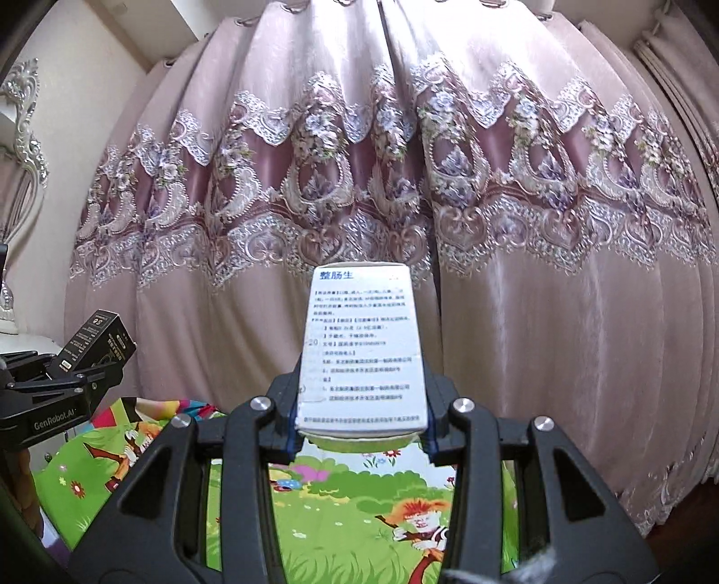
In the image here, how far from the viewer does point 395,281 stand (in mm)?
106

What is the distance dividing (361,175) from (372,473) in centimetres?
75.5

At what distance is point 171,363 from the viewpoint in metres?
0.654

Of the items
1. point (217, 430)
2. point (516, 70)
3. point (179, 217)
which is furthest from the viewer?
point (179, 217)

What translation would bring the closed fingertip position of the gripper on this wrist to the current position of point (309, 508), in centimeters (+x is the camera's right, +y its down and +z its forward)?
(-10.1, 38.9, 24.9)

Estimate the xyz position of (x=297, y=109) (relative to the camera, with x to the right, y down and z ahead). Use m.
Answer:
(-0.192, -0.504, 0.687)

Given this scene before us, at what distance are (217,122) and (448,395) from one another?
1.081 m

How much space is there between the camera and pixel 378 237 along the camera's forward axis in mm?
690

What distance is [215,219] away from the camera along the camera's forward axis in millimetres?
659

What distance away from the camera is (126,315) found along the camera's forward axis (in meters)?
0.654

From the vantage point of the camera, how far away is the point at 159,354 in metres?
0.630

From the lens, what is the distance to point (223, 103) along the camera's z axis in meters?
0.791

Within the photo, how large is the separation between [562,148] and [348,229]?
1.950 feet

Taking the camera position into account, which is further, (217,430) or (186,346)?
(186,346)

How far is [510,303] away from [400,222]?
31.3cm

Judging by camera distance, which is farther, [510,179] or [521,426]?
[510,179]

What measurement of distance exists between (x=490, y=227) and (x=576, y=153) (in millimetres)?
346

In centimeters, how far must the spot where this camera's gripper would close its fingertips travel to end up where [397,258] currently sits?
51.2

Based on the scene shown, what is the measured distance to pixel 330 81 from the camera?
26.29 inches

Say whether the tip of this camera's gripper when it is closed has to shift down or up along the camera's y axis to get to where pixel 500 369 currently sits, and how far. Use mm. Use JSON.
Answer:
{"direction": "down", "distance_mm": 166}

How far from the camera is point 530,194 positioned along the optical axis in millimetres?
545

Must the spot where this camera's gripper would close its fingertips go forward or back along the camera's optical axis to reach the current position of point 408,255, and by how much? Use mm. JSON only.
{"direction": "forward", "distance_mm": 478}

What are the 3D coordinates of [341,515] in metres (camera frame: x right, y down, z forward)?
(-0.039, 0.424, 0.363)

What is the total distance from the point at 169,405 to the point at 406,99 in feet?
3.393

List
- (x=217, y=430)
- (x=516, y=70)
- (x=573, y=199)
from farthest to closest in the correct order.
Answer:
1. (x=516, y=70)
2. (x=573, y=199)
3. (x=217, y=430)

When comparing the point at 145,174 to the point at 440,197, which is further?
the point at 145,174

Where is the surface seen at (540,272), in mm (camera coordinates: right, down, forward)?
(395, -17, 526)
